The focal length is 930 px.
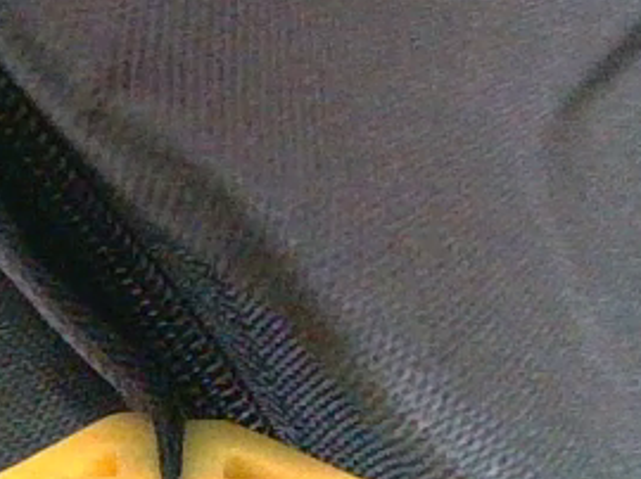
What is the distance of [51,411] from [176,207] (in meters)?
0.031

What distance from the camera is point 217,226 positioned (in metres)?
0.092

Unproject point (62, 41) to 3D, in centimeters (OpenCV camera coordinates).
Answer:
(-2.6, -2.0, 9.1)

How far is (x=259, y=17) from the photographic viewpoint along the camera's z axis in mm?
112

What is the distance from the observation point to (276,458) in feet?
0.275

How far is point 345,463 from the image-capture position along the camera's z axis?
0.327 ft

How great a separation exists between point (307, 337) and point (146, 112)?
0.092 ft

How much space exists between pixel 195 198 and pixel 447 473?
0.037 meters

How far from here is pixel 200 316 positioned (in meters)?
0.094

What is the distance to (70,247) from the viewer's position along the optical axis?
93 mm

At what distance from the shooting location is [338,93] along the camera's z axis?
0.387ft

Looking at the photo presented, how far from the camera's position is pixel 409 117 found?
127 mm

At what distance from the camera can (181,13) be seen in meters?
0.103

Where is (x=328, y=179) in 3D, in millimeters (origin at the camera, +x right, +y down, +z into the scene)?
(1, -7, 109)

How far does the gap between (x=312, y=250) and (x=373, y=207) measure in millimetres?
15

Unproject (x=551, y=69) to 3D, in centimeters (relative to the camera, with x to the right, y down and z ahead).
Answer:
(3.8, -2.9, 16.1)
